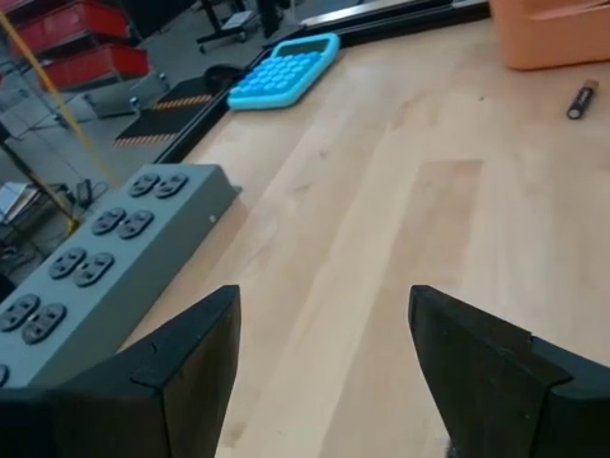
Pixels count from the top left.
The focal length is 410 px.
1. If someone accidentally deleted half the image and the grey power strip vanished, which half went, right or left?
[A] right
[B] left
B
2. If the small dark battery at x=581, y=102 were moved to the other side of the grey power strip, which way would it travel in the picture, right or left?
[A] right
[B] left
B
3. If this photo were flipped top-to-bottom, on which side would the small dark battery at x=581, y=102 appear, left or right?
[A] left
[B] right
B
